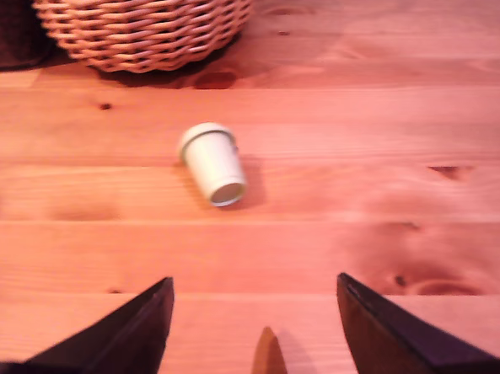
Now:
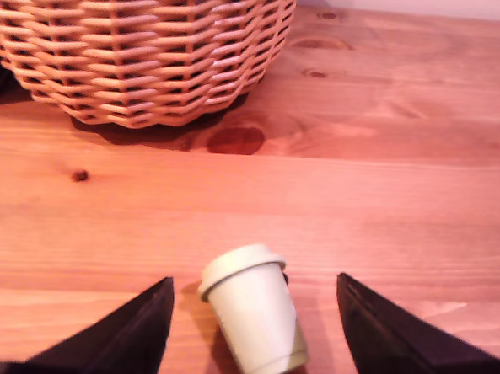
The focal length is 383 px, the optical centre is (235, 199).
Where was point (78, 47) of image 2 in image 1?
[98, 13]
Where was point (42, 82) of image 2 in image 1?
[75, 41]
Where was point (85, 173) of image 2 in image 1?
[108, 104]
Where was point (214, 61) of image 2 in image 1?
[191, 18]
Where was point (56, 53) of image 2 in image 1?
[83, 18]
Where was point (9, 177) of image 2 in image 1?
[57, 109]
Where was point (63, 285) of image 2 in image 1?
[96, 164]
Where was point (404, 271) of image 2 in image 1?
[324, 151]
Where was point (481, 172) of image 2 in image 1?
[398, 91]
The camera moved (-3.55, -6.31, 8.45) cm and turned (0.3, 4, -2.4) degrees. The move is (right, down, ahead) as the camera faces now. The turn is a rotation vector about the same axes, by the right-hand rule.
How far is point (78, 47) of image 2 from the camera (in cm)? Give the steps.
Match in image 1: (98, 13)
Lens distortion: small
Without the rotation = (98, 13) rotated by (-0.3, -4, 2.4) degrees = (76, 4)
Parallax in y = 4 − 47 = -43 px
Pixels from centre = 4 − 199 = -195 px
Depth = (focal length × move down − pixels from centre × move ahead) / parallax = (383 × (-6.31) − (-195) × 8.45) / (-43) = (-2416.73 − (-1647.75)) / (-43) = -768.98 / (-43) = 17.9 cm
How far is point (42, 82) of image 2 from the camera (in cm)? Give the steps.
Match in image 1: (75, 41)
Lens distortion: small
Without the rotation = (75, 41) rotated by (-0.3, -4, 2.4) degrees = (50, 31)
Parallax in y = 31 − 82 = -51 px
Pixels from centre = 31 − 199 = -168 px
Depth = (focal length × move down − pixels from centre × move ahead) / parallax = (383 × (-6.31) − (-168) × 8.45) / (-51) = (-2416.73 − (-1419.6)) / (-51) = -997.13 / (-51) = 19.6 cm
